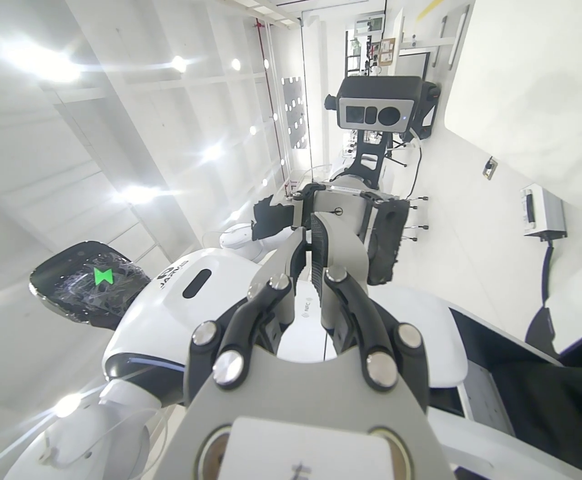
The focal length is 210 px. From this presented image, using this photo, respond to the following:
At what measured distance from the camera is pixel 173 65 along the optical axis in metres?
3.376

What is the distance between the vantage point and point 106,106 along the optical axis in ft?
8.646

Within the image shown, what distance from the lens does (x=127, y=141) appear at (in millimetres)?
2905

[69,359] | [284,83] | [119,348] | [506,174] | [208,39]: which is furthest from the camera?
[284,83]

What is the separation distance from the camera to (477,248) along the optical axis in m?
1.501

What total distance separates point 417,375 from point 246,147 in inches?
232.87

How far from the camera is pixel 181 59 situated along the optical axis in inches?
137.58

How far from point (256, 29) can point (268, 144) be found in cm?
269.6

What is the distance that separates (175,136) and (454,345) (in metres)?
4.470

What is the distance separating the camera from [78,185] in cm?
242.1

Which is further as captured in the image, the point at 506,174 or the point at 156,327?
the point at 506,174

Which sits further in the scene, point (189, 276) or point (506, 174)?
point (506, 174)

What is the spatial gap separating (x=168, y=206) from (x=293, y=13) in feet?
17.824

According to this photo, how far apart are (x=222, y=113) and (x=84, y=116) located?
2.403m

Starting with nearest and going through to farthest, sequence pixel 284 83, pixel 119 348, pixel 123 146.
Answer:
1. pixel 119 348
2. pixel 123 146
3. pixel 284 83

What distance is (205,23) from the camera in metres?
3.835

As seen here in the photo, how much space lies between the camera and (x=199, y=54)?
3843 mm

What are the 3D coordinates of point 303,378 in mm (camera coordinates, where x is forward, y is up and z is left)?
(61, -46, 1)

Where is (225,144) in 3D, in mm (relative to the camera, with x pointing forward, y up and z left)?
(4661, 1843, 1911)

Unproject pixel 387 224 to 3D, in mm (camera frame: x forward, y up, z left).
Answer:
(182, 0, -71)

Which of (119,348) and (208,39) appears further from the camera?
(208,39)

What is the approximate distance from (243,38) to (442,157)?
536.7 cm

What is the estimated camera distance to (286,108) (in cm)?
625.7
